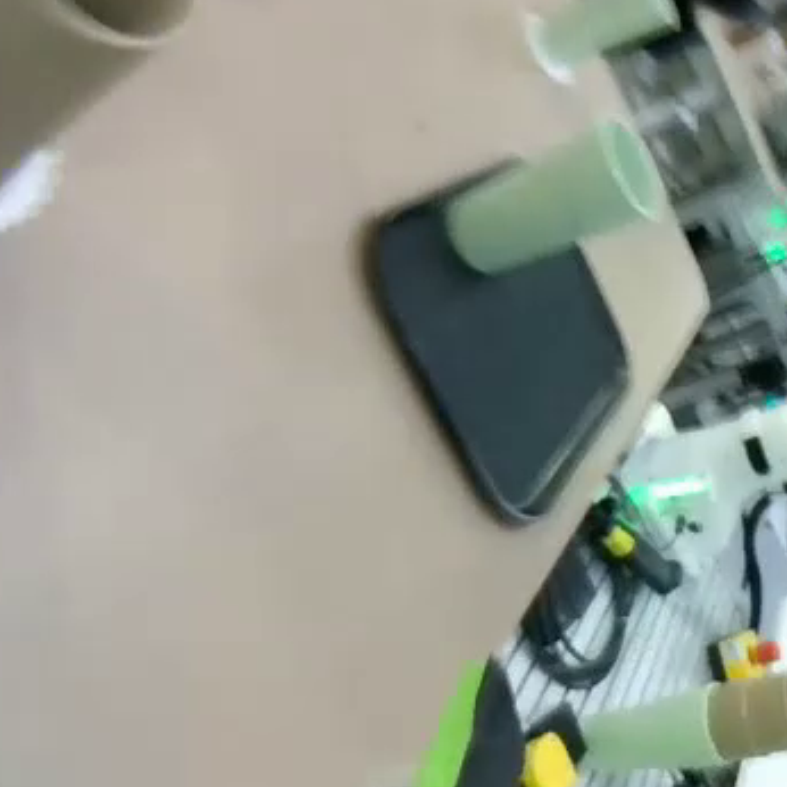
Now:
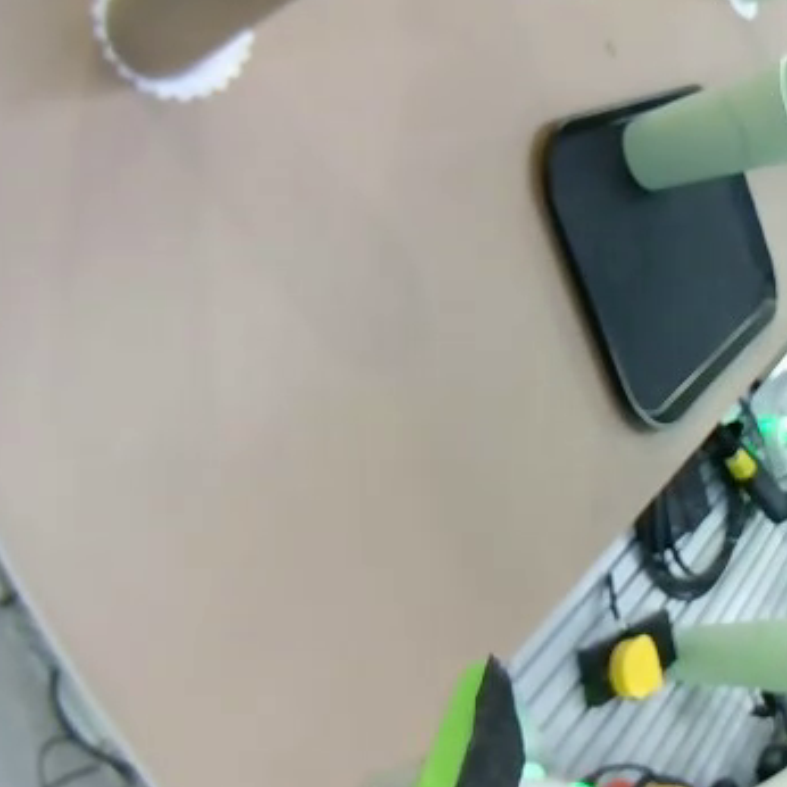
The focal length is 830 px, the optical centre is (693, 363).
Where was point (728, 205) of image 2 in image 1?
[567, 278]
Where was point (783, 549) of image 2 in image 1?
[675, 619]
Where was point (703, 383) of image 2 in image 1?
[570, 465]
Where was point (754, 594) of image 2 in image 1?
[653, 670]
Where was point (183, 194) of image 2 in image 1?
out of view
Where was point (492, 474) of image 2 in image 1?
[359, 599]
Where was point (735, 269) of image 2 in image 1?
[582, 343]
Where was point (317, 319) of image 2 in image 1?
[149, 459]
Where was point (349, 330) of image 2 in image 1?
[184, 467]
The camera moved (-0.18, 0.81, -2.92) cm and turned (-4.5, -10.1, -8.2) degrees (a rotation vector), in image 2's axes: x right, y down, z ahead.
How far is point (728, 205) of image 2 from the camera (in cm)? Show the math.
In image 1: (567, 278)
Lens distortion: small
Corrected for the turn = (567, 278) rotated by (4.5, 10.1, 8.2) degrees = (731, 206)
Shift in x = 731 - 728 = 3 px, too small to triangulate
Depth ≈ 85.7 cm
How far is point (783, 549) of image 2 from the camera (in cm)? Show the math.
In image 1: (675, 619)
Lens distortion: too large to triangulate
Depth ≈ 117.7 cm
